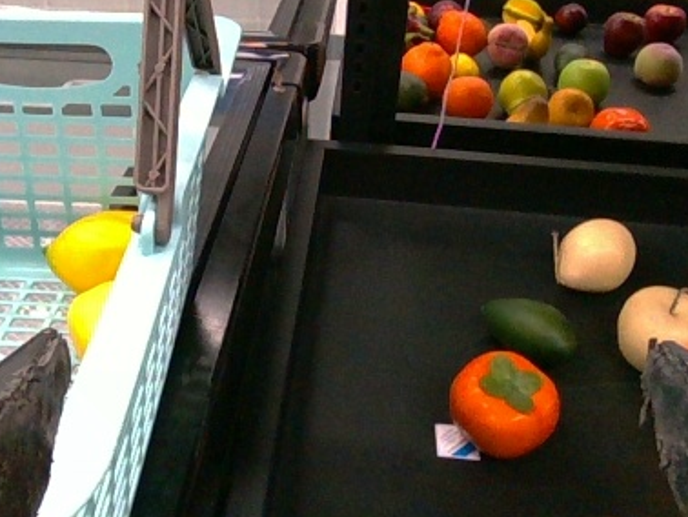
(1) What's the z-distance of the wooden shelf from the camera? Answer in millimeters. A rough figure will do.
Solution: not in frame
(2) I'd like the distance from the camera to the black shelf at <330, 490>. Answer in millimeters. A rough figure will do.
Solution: 585 mm
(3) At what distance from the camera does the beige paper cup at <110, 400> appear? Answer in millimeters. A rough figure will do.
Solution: beige paper cup not visible
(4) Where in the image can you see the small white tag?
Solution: <454, 439>
